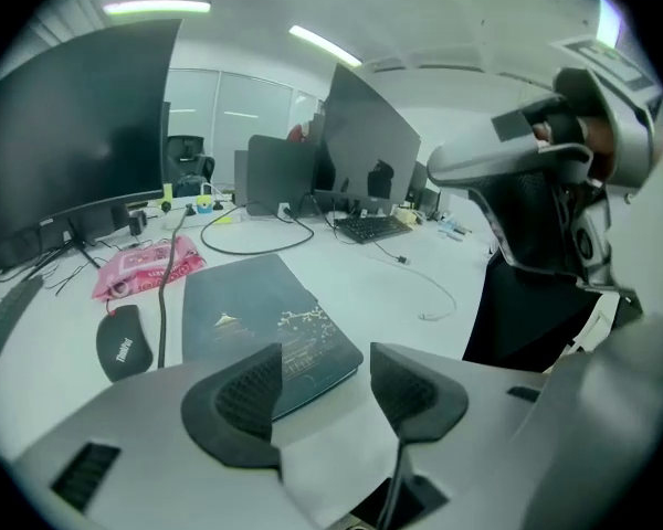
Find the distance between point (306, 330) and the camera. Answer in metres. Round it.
From the lens, point (306, 330) is about 0.16 metres away.
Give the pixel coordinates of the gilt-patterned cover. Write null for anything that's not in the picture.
(258, 314)
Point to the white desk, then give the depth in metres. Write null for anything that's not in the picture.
(419, 293), 0.30 metres
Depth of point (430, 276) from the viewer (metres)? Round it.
The camera sees point (430, 276) at a depth of 0.37 metres.
